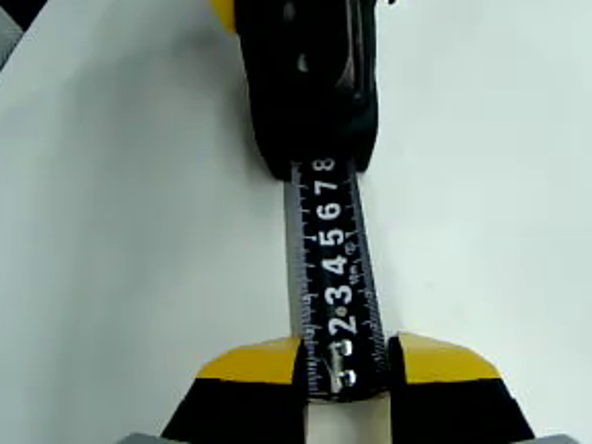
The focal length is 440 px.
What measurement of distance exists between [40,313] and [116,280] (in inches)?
1.45

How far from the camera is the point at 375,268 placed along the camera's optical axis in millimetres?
145

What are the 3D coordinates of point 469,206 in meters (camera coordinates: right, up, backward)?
(0.064, 0.004, -0.152)

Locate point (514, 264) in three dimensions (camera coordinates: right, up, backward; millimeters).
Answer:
(75, -17, -139)

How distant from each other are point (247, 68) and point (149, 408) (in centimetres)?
11.9

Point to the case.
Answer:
(309, 50)

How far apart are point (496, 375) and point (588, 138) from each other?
132 mm

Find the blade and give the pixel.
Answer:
[331, 270]

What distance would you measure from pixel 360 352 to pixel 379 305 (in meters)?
0.023

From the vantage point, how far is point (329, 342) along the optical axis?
0.122 meters

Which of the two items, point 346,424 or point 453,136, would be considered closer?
point 346,424

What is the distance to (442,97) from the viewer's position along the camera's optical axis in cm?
17.9

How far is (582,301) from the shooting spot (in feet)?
0.421

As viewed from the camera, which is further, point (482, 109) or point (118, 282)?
point (482, 109)

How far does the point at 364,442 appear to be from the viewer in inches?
4.66

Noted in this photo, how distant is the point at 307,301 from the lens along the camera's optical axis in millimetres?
129

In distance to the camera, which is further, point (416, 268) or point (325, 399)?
point (416, 268)

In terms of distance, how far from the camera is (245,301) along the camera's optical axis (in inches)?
5.71

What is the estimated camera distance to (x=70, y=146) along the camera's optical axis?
0.188 meters
